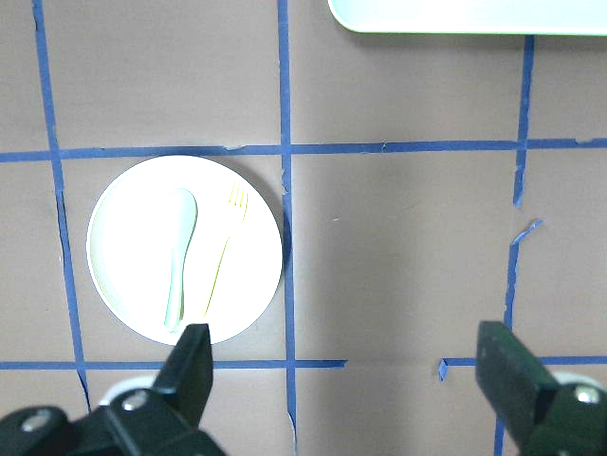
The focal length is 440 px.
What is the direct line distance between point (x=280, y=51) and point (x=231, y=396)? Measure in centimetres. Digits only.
37.7
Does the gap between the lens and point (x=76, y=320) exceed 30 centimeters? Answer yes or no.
yes
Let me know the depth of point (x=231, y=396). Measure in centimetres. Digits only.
50.7
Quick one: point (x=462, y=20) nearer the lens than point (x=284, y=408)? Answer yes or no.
yes
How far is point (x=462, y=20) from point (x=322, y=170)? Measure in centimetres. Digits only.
19.7
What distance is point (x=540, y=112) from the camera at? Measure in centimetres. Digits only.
44.3
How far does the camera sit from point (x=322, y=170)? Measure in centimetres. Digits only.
45.6
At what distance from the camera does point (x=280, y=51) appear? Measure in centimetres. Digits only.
43.4
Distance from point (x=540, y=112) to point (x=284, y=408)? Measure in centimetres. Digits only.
41.9
